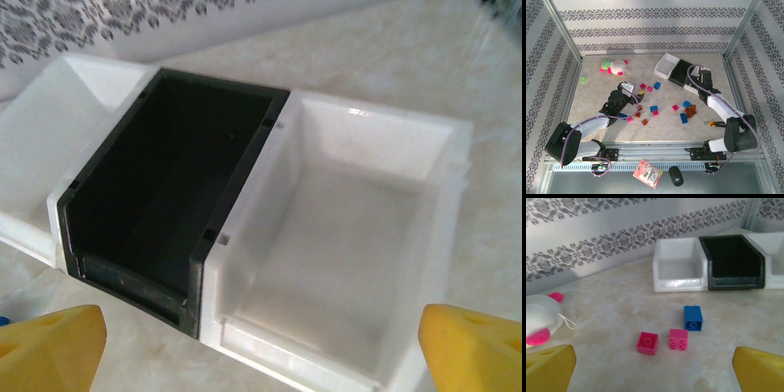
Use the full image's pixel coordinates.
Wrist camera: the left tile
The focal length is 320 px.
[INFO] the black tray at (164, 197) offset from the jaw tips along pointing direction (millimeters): 202
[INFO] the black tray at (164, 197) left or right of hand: left
